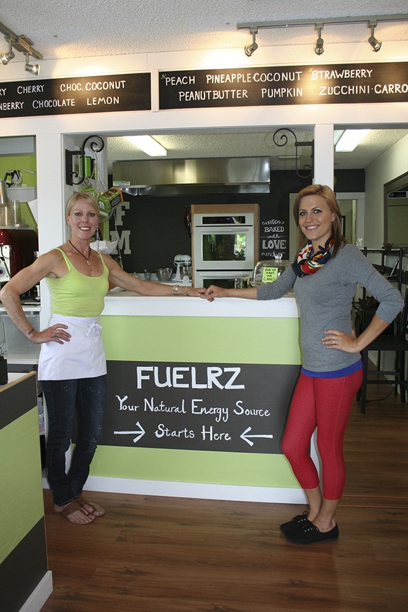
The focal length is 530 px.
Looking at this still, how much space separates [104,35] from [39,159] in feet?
2.59

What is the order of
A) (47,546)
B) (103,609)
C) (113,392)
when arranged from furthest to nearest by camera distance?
1. (113,392)
2. (47,546)
3. (103,609)

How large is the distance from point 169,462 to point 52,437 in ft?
2.26

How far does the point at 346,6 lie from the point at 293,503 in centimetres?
256

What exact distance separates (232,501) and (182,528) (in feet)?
1.28

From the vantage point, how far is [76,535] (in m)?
2.61

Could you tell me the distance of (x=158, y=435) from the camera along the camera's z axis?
9.89 feet

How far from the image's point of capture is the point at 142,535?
261 centimetres

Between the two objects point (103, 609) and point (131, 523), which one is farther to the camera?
point (131, 523)

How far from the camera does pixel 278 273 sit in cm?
314

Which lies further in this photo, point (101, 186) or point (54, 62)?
point (101, 186)

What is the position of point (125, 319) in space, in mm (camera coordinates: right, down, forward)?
(-451, 80, 3010)

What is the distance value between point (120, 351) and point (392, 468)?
6.33 feet

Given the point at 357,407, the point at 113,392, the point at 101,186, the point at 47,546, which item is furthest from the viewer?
the point at 357,407

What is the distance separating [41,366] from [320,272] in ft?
4.68

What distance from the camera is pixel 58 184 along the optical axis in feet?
10.2

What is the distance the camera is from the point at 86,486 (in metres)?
3.10

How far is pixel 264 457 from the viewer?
294 centimetres

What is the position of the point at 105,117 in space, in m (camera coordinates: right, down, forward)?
(-0.57, -1.09, 3.04)

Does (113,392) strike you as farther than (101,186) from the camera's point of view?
No

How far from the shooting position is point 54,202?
3109 millimetres

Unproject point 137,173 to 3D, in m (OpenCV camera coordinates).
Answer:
(-0.89, -1.77, 7.06)

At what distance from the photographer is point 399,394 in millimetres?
5391
